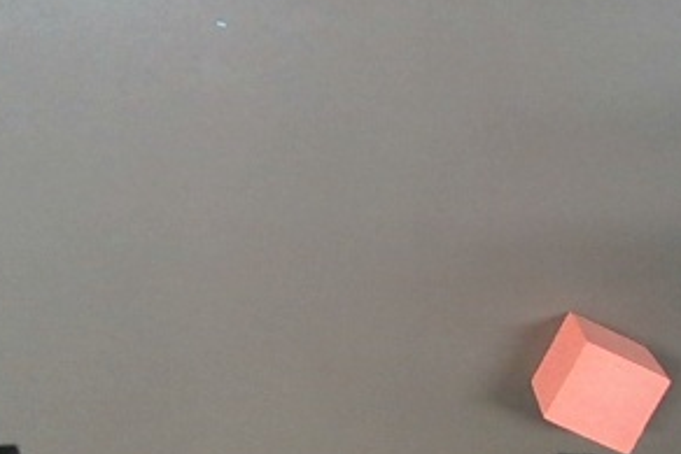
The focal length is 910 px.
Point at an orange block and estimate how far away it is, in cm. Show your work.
Location: (600, 382)
Opposite edges: (543, 357), (651, 411)
Apparent size = sqrt((651 - 543)^2 + (411 - 357)^2) = 121 px
True size ≈ 7.8 cm
Depth = focal length * true size / apparent size = 910 * 7.8 / 121 = 58.7 cm
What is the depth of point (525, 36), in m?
0.605
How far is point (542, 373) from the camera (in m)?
0.632
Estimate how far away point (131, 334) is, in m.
0.655
